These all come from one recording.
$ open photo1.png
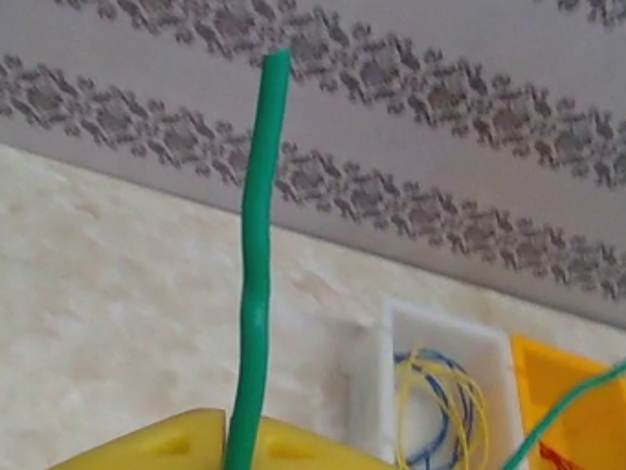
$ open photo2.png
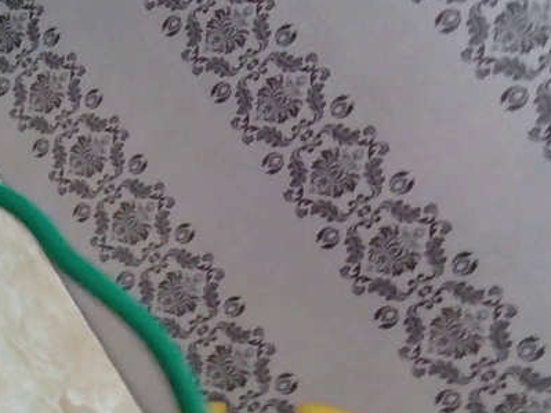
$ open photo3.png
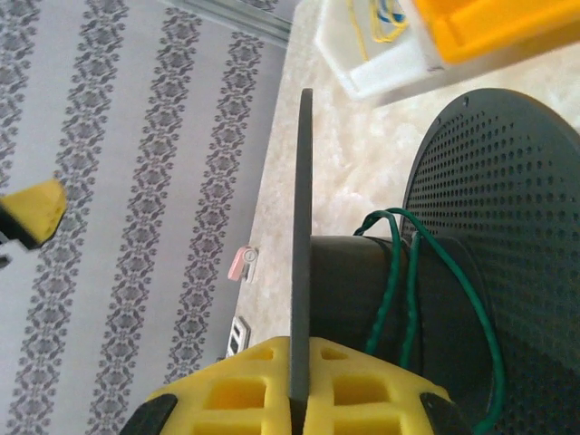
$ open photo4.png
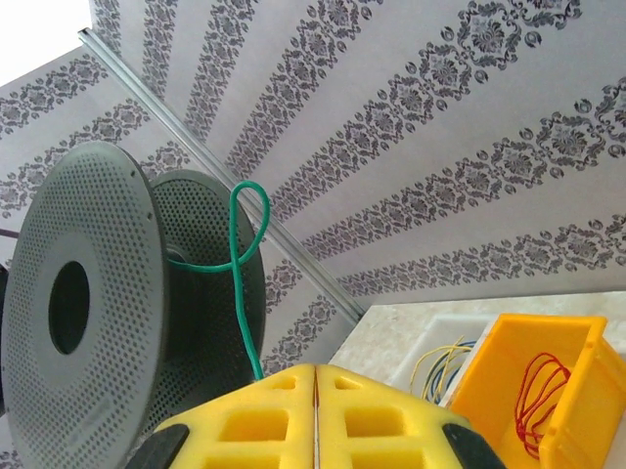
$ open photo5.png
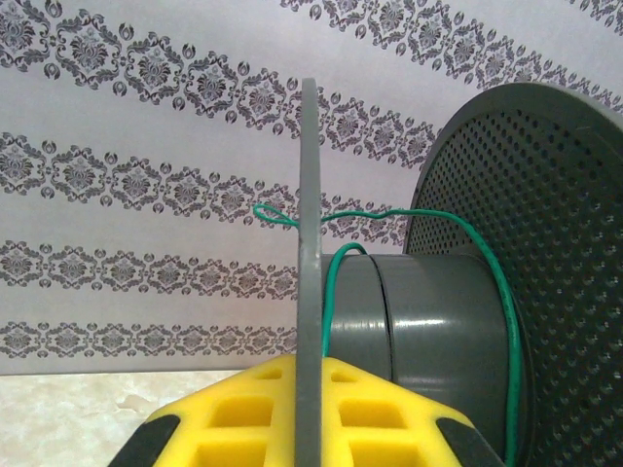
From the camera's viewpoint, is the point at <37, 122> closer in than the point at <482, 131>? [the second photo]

Nope

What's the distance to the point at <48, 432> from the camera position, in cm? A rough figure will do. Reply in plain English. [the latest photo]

Estimated at 51 centimeters.

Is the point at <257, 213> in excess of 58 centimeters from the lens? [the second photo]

Nope

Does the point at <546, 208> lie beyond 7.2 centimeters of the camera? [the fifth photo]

Yep

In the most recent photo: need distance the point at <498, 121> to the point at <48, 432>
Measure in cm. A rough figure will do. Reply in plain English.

I'd say 64 centimeters.

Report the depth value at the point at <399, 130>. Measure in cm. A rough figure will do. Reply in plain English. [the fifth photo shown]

It's 53 centimeters away.

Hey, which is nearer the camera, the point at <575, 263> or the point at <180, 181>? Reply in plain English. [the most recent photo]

Pretty sure it's the point at <575, 263>.

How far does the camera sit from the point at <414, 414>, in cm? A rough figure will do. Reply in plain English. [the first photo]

About 63 centimeters.

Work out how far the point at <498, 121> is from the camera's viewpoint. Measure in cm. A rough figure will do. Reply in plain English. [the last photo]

About 13 centimeters from the camera.

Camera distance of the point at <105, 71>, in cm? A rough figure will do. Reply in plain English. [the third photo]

Roughly 67 centimeters.

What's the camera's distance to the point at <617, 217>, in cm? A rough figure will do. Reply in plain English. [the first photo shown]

Roughly 70 centimeters.

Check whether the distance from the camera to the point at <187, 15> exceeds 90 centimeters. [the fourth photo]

Nope

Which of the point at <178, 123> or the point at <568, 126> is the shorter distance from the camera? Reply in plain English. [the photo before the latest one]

Closer: the point at <568, 126>

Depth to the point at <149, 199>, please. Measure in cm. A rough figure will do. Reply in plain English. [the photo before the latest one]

Around 18 centimeters.

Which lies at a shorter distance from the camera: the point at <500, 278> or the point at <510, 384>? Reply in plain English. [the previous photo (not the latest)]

The point at <510, 384> is nearer the lens.

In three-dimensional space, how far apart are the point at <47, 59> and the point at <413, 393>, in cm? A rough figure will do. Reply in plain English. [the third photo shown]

They're about 80 centimeters apart.

